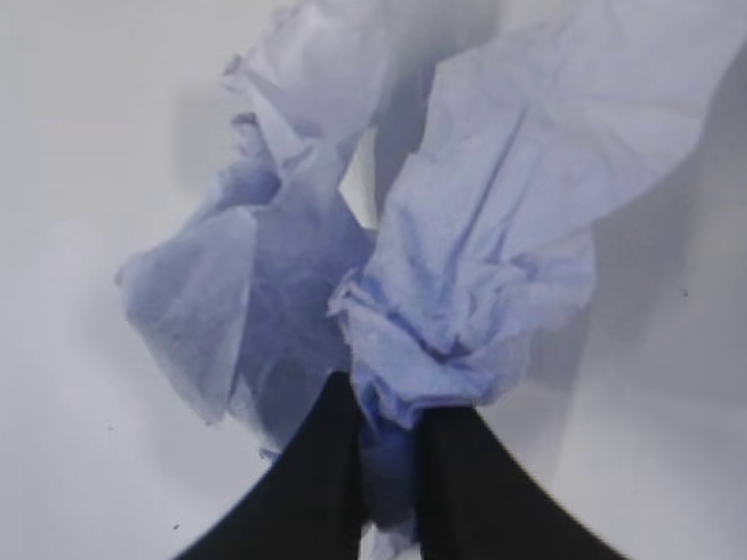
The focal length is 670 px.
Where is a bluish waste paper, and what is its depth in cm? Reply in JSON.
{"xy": [558, 120], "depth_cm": 10.4}
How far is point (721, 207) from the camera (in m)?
0.129
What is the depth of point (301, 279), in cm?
11.7
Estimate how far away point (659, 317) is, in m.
0.136
